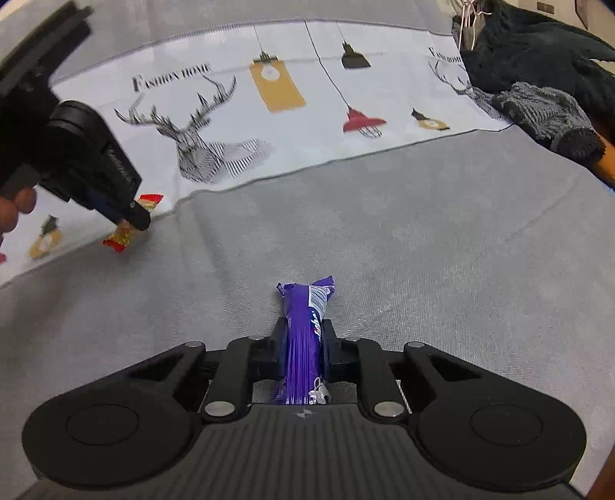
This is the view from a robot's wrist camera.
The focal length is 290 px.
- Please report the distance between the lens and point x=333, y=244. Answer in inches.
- Depth: 8.7 in.
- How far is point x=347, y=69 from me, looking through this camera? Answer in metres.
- Around 0.419 m.
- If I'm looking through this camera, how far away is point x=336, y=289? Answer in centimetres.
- Point x=336, y=289 sits about 18.8 cm away.
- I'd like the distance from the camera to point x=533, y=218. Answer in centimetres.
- The camera is 23.6 cm from point x=533, y=218.
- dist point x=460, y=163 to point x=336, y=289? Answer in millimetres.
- Roughly 271 mm in a straight line.
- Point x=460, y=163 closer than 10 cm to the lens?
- no
